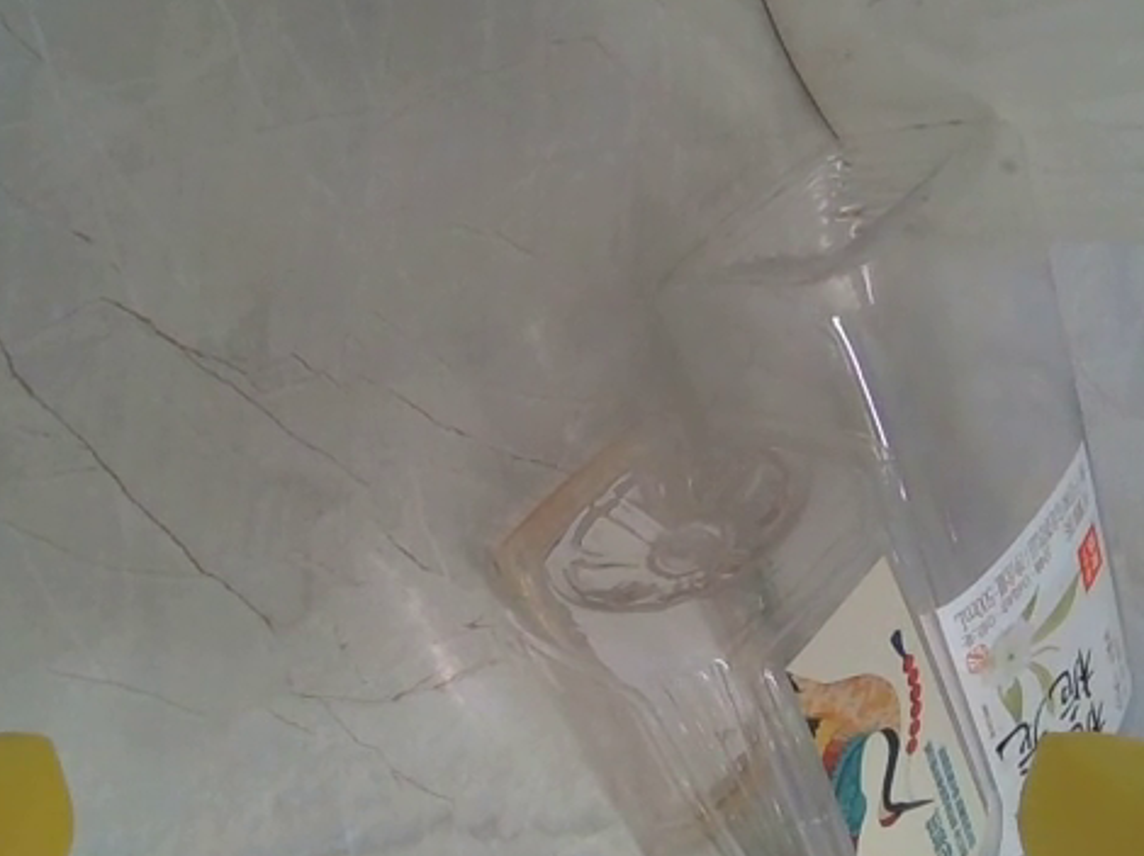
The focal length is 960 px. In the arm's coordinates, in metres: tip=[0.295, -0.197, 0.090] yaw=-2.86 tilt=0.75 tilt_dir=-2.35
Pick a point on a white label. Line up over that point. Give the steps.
White label: at (1033, 633)
Where the gripper would land: (248, 611)
Gap right in the image: about 0.142 m
Gap up in the image: about -0.021 m
Image right, in the arm's axes = (cos(yaw), sin(yaw)) = (cos(-2.86), sin(-2.86)) = (-0.961, -0.278)
Image up, in the arm's axes = (-sin(yaw), cos(yaw)) = (0.278, -0.961)
Move = gap right * image right + gap up * image up = 0.142 * (-0.961, -0.278) + (-0.021) * (0.278, -0.961) = (-0.142, -0.019) m
New position = tip + move = (0.295, -0.197) + (-0.142, -0.019) = (0.153, -0.216) m
Length of the move = sqrt((-0.142)^2 + (-0.019)^2) = 0.143 m
Already lined up (within 0.02 m)? 0.143 >= 0.02, so no
